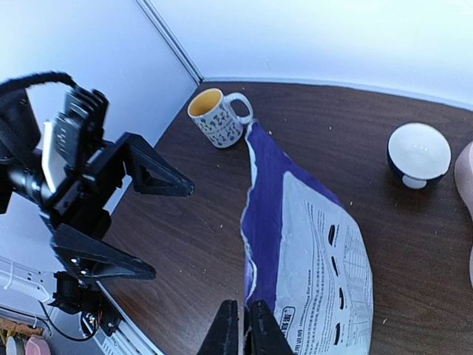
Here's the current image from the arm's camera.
fingertip advance needed to reach the small bowl near (419, 153) (millimetres): 289
the small bowl near (419, 153) lateral offset from jaws (millimetres): 315 right
